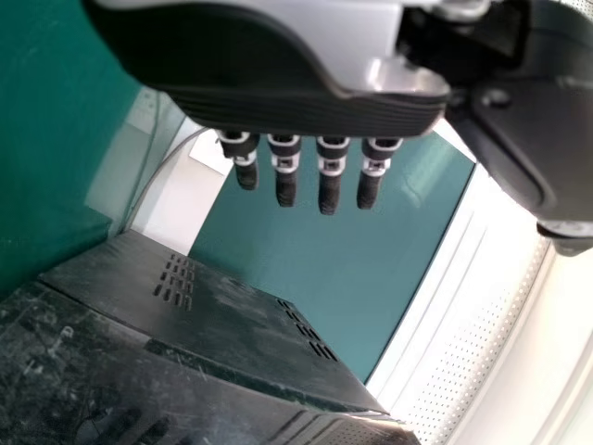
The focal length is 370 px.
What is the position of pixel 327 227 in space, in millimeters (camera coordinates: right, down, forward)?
(50, 35, 828)

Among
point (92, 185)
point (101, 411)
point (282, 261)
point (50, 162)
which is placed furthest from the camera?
point (282, 261)

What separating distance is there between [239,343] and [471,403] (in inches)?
42.93

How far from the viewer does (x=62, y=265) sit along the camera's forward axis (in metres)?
0.23

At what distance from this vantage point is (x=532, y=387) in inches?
34.27

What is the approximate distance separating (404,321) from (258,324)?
2.075ft

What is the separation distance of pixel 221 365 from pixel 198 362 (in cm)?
1.8

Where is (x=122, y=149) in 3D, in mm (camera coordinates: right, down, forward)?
(-188, -65, 344)

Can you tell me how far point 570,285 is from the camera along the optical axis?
0.90 meters

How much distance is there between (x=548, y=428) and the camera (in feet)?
2.51

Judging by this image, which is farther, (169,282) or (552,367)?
(552,367)

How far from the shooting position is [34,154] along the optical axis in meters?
0.16

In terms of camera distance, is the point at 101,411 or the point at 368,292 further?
the point at 368,292

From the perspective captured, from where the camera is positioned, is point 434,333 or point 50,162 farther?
point 434,333

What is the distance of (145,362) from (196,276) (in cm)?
29.0

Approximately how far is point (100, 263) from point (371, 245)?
66.5 centimetres

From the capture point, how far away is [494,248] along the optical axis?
0.96 metres

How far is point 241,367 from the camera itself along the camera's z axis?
0.23 m

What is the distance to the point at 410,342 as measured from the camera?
0.92 meters

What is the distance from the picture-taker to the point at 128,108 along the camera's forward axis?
1.007 feet

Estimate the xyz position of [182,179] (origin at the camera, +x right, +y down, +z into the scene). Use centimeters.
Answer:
(-22.7, -6.1, 64.6)

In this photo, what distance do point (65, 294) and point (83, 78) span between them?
131 millimetres

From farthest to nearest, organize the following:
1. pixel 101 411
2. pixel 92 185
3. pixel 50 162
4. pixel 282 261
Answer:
pixel 282 261
pixel 92 185
pixel 50 162
pixel 101 411
